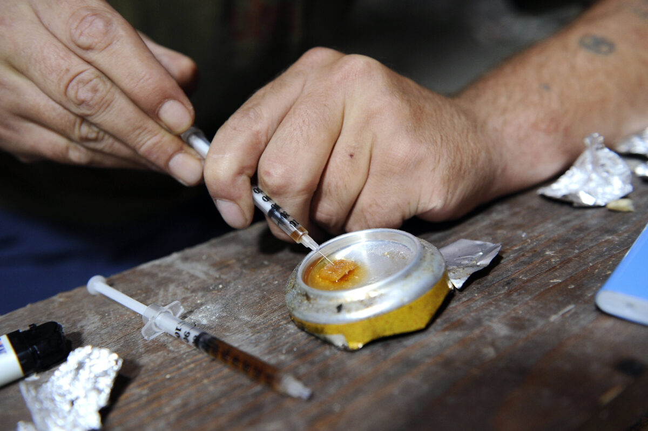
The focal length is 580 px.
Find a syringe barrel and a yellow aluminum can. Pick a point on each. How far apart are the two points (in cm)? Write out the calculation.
Syringe barrel: pixel (277, 214), depth ≈ 27.3 cm
Yellow aluminum can: pixel (371, 288), depth ≈ 20.9 cm
Difference across the image ≈ 4.7 cm
Depth difference = 27.3 − 20.9 = 6.4 cm
Straight-line distance = √(difference across the image² + depth difference²) = √(4.7² + 6.4²) = 7.9 cm
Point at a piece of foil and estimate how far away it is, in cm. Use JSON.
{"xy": [593, 177], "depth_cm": 29.0}
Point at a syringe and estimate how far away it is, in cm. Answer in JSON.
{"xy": [200, 339], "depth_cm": 22.2}
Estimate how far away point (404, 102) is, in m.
0.279
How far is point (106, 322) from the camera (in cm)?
25.0
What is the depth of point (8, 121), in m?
0.326
